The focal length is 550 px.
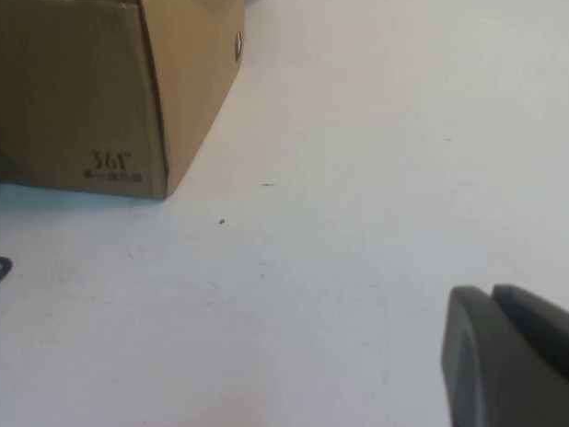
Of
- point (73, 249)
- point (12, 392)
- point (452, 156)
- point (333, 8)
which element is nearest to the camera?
point (12, 392)

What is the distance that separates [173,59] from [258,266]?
130 millimetres

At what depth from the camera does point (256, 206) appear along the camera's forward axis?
0.362 meters

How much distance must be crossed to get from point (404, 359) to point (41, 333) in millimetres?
183

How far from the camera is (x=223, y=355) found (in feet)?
0.894

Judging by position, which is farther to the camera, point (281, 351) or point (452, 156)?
point (452, 156)

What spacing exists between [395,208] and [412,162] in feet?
0.183

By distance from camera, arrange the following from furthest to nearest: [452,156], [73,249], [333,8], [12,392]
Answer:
[333,8], [452,156], [73,249], [12,392]

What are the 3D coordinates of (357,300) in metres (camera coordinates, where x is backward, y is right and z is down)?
(-0.302, 0.040, 0.048)

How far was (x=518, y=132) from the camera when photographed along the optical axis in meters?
0.435

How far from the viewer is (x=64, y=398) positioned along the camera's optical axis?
0.253 metres

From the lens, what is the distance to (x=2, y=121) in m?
0.332

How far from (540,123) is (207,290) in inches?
11.95

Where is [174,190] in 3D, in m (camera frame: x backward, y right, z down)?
(-0.370, -0.074, -0.015)

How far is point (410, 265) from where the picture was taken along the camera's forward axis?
0.323 metres

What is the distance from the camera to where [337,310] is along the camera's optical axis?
0.296m

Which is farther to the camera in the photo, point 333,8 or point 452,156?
point 333,8

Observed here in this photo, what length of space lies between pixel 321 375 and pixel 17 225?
0.211 metres

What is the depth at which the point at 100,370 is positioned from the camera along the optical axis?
265 millimetres

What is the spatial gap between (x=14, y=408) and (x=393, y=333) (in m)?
0.184

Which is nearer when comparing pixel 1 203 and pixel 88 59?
pixel 88 59

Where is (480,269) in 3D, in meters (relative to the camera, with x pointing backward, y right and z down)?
(-0.322, 0.112, 0.032)

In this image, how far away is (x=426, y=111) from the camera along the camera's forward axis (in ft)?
1.504
